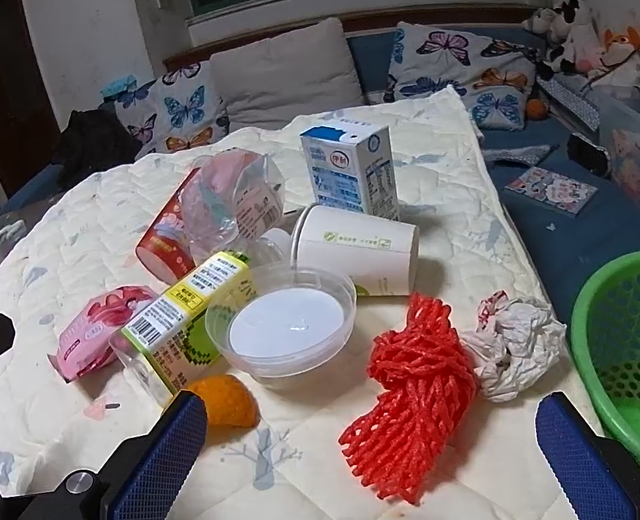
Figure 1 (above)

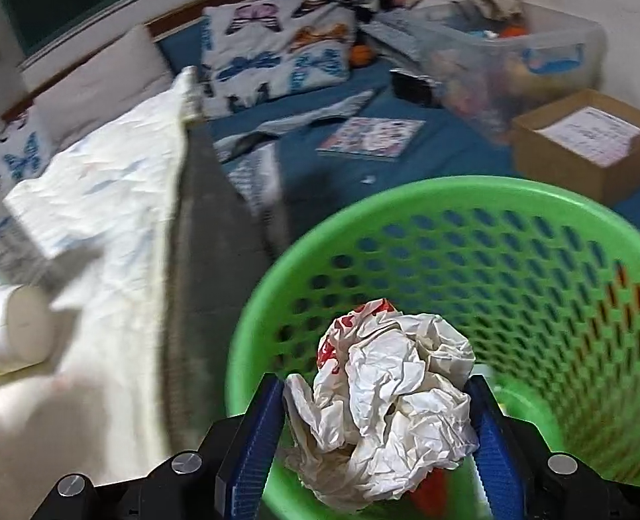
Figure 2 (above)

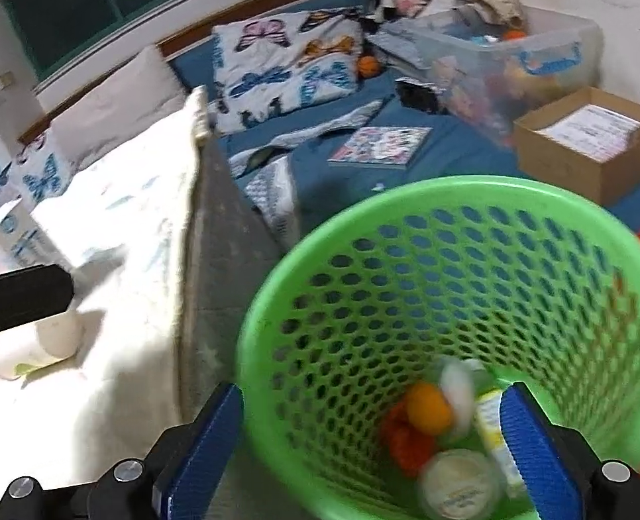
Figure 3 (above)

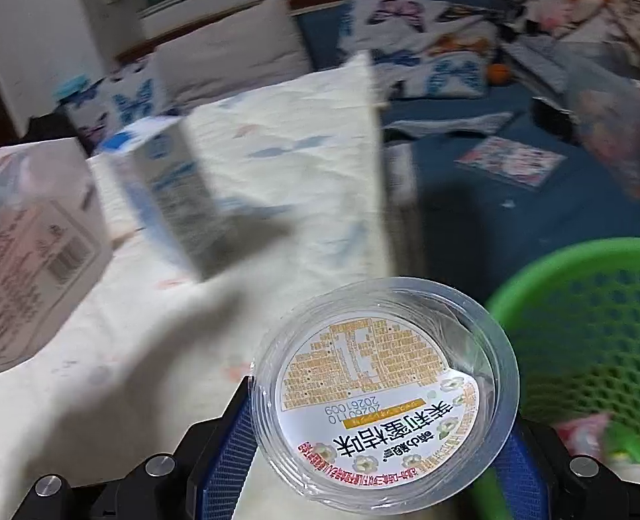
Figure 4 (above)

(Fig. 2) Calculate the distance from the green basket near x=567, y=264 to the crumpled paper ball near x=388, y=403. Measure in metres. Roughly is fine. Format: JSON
{"answer_m": 0.2}
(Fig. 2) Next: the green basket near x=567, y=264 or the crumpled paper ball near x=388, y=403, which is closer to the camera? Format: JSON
{"answer": "crumpled paper ball"}
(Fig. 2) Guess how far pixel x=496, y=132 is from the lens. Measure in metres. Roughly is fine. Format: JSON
{"answer_m": 0.7}
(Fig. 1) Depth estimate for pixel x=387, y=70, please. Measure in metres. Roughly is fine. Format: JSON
{"answer_m": 1.6}
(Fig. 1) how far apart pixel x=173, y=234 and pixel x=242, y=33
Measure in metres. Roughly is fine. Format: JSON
{"answer_m": 2.3}
